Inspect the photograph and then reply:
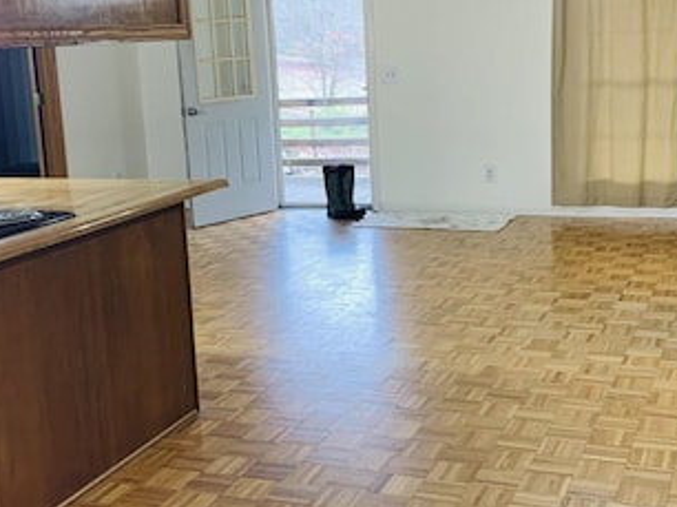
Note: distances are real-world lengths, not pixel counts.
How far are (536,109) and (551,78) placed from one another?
0.24 metres

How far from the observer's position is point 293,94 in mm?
8731

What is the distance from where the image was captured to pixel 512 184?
7021 millimetres

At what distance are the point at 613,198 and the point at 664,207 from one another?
0.33 metres

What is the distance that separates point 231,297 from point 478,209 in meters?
2.52

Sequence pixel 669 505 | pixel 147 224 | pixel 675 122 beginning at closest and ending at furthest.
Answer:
pixel 669 505
pixel 147 224
pixel 675 122

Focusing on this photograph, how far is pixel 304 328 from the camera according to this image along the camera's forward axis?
15.1ft

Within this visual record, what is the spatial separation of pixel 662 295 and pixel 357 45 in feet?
14.2

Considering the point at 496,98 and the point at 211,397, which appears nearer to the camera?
the point at 211,397

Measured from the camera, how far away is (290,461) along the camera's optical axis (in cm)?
319

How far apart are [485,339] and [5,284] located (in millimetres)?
2200

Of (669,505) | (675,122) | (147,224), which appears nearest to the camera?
(669,505)

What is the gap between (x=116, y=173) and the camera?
23.4 ft

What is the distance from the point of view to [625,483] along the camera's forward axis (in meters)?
2.94

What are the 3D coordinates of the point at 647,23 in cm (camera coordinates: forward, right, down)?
(633, 193, -144)

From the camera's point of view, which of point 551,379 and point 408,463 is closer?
point 408,463

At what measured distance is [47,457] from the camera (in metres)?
2.89

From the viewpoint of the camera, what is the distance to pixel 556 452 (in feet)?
10.4

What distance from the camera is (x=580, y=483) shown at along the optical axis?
2.95 meters

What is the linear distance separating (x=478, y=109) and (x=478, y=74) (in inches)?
9.5

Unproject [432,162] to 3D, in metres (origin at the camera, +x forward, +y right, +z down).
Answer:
(7.21, 0.67, -0.65)

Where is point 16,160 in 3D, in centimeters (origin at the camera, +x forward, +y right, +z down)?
(714, -226, -65)

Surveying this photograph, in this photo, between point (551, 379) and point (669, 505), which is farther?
point (551, 379)
